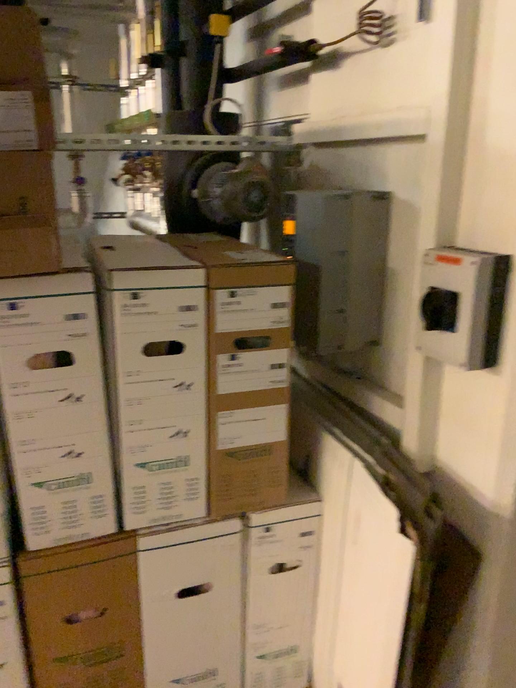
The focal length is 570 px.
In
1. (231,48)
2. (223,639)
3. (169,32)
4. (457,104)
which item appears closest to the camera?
(457,104)

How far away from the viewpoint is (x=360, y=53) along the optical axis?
1.58 metres

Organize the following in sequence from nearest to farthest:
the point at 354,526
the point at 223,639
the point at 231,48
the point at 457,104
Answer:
the point at 457,104 < the point at 354,526 < the point at 223,639 < the point at 231,48

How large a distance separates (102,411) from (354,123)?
967 millimetres

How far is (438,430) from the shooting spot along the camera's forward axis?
143 centimetres

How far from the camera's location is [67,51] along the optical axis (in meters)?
3.60

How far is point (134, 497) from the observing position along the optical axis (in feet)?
4.34

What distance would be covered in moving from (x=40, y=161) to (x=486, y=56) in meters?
0.88

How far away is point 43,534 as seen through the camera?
4.16ft

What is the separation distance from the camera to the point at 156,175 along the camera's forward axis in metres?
2.93

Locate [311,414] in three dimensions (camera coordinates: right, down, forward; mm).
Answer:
(150, 212, 1562)

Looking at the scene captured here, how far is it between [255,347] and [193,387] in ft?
0.55

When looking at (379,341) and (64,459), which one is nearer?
(64,459)

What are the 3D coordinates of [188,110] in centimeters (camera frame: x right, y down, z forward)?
(-24, -77, 196)

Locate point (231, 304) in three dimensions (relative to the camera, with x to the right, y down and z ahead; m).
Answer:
(-0.06, -0.07, 1.26)

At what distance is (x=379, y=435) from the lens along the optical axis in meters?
1.54

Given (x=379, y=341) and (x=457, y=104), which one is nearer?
(x=457, y=104)

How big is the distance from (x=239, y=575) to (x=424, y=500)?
532 millimetres

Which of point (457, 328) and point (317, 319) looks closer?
point (457, 328)

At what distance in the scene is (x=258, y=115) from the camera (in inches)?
81.7

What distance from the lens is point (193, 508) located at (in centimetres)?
138

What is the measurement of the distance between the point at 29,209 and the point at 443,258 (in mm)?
807

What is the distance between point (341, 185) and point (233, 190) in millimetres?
321
